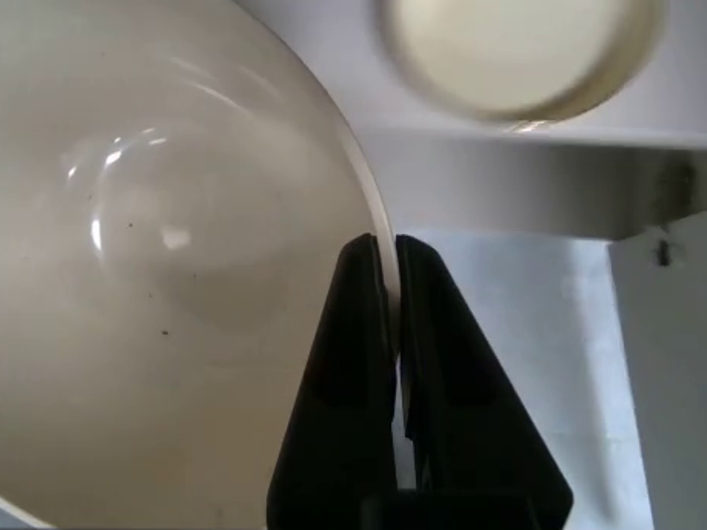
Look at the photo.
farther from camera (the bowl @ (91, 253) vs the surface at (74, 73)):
the bowl @ (91, 253)
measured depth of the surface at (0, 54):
0.141 m
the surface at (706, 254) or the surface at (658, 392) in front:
the surface at (706, 254)
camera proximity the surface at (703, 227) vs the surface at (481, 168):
the surface at (703, 227)
